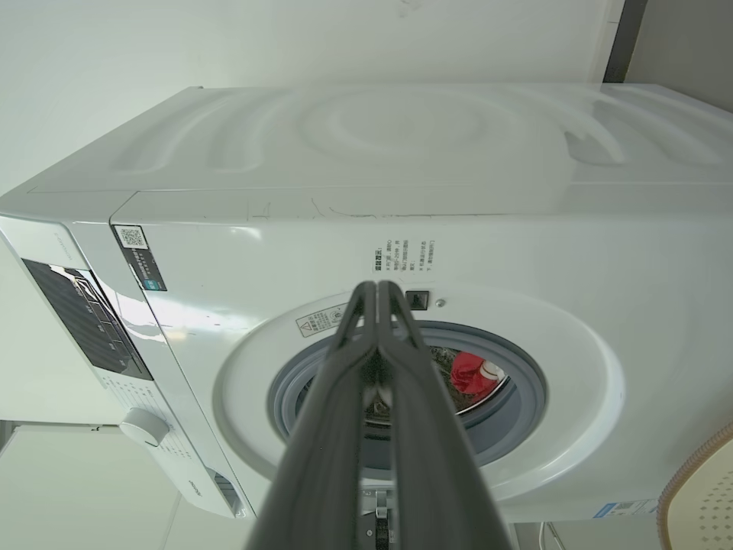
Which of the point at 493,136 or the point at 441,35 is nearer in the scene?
the point at 493,136

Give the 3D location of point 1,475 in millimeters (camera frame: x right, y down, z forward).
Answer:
(-1567, 863, 1555)

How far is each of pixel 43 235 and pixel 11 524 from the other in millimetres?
1846

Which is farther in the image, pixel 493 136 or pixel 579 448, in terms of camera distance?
pixel 579 448

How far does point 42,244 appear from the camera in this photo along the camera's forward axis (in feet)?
1.042

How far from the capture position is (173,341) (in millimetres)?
377

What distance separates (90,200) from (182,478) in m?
0.488

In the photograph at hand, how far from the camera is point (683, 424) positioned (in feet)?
1.515

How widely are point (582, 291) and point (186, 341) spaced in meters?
0.375

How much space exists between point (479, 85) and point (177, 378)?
2.303 ft

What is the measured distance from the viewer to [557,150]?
39.8cm

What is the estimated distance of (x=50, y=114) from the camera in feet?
2.762

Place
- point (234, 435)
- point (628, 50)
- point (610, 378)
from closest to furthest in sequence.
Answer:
point (610, 378) < point (234, 435) < point (628, 50)

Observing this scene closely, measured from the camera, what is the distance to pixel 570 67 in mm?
777

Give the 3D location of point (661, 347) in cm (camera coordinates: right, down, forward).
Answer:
(30.2, 7.4, 37.2)

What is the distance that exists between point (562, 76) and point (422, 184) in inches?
26.90

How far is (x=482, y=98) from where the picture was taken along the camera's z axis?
0.613 meters

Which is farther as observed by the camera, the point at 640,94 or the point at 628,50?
the point at 628,50

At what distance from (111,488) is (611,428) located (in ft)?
6.003

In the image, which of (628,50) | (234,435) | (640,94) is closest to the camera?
(234,435)

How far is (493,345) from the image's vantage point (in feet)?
1.303

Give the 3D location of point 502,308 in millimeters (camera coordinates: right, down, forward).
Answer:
(134, 33, 367)

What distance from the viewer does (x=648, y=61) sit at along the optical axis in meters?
0.699
